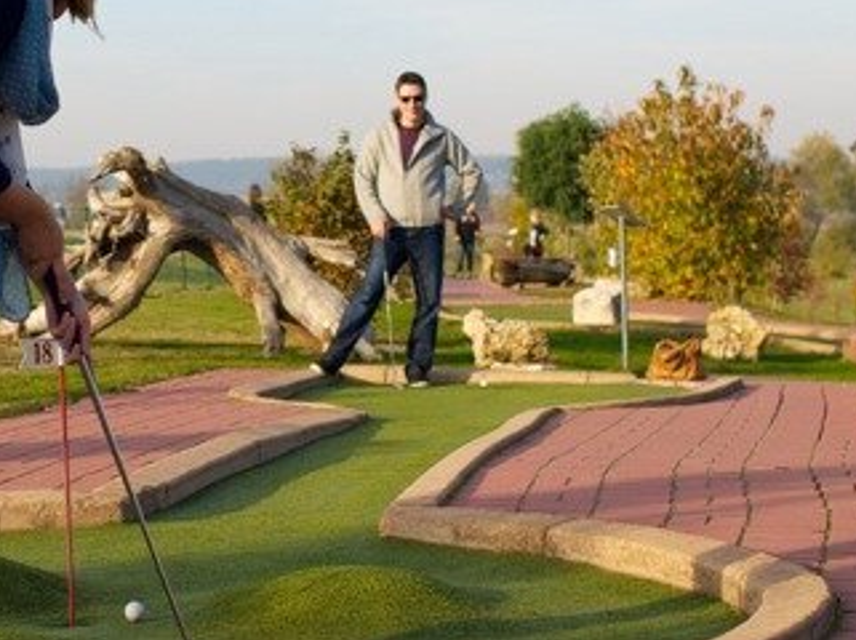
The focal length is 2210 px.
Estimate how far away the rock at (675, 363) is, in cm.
1290.6
